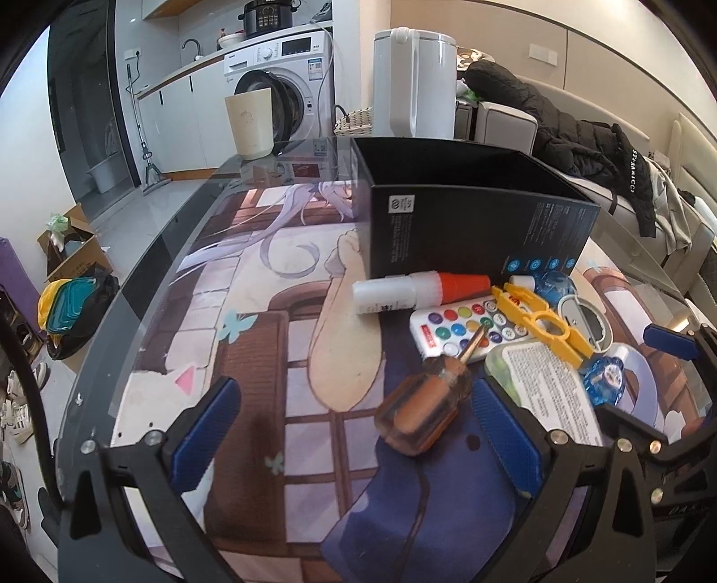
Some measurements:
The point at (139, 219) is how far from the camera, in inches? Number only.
51.5

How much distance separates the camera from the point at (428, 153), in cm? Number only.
21.6

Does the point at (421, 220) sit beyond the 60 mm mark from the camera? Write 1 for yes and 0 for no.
1

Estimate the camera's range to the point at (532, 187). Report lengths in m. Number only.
0.207

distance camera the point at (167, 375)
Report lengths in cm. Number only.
13.1

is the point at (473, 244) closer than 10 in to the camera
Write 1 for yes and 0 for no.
1

